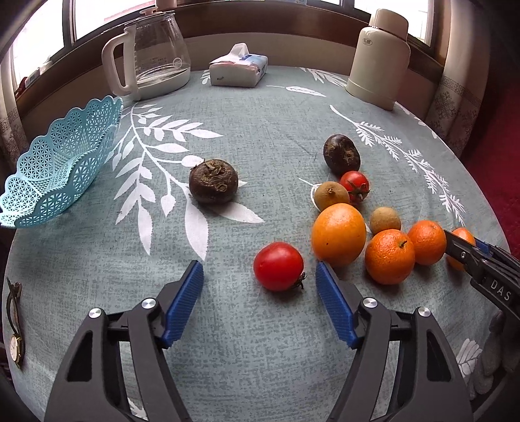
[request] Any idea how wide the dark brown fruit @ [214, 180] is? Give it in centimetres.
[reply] 3.9 cm
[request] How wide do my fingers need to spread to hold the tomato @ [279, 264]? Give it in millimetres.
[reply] 29 mm
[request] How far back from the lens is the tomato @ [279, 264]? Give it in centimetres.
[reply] 10.6 cm
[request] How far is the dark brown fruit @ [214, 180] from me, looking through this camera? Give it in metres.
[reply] 0.146 m
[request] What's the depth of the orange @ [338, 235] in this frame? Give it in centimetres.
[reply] 11.0 cm
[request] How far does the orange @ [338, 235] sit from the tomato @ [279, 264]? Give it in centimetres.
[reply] 3.9 cm
